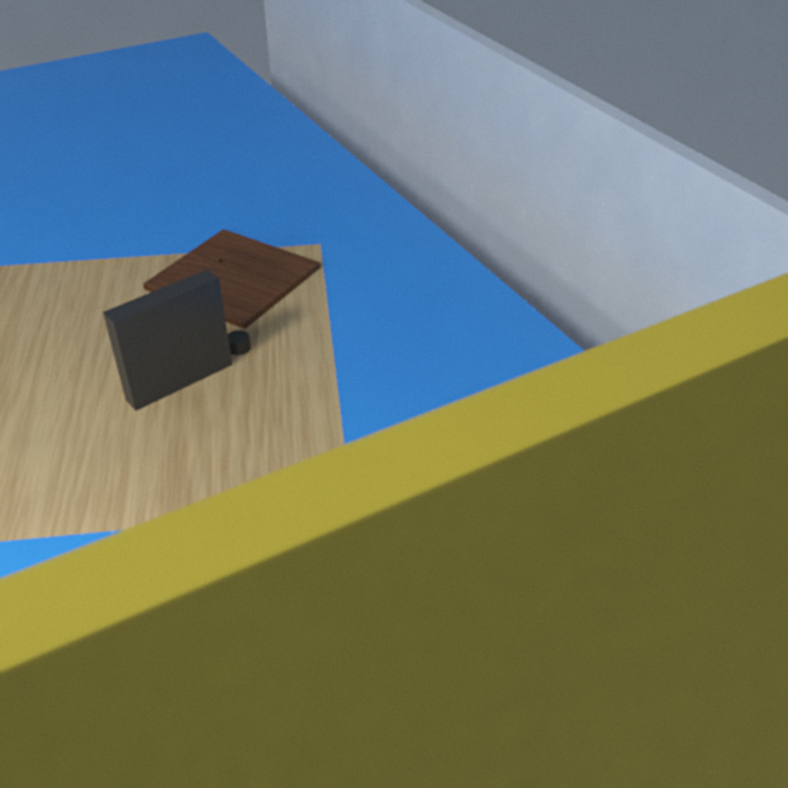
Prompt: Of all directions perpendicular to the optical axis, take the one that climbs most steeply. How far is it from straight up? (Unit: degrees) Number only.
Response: 41

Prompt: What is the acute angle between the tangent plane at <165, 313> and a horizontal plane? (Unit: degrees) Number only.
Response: 90

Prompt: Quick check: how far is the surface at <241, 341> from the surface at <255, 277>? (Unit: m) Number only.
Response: 0.129

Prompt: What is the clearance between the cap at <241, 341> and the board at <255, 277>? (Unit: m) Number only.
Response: 0.022

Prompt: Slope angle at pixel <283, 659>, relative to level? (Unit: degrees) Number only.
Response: 90

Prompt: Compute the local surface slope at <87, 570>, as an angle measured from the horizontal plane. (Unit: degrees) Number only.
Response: 0

